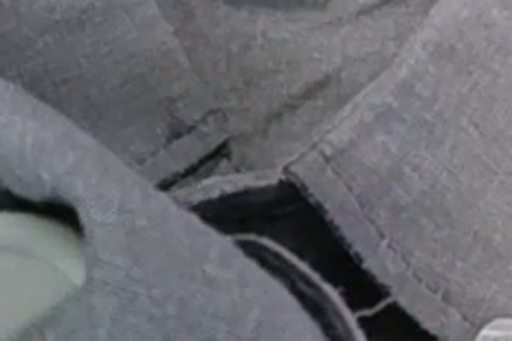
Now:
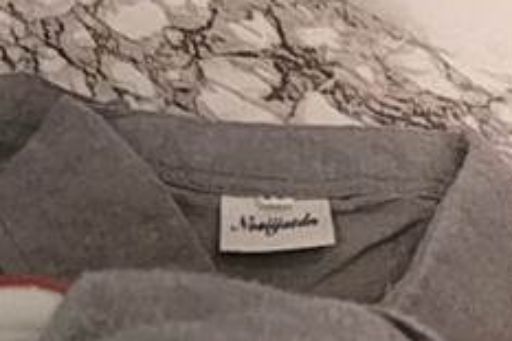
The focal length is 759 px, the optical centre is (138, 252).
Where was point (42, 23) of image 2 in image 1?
out of view
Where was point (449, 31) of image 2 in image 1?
out of view
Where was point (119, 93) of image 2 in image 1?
out of view
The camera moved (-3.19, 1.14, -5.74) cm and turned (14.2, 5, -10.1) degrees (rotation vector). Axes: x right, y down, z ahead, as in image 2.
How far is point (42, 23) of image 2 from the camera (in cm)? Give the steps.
In image 1: out of view, so can't triangulate
Depth by eye ≈ 27.9 cm
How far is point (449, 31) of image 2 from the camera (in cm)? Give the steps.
In image 1: out of view, so can't triangulate
Depth by eye ≈ 26.6 cm
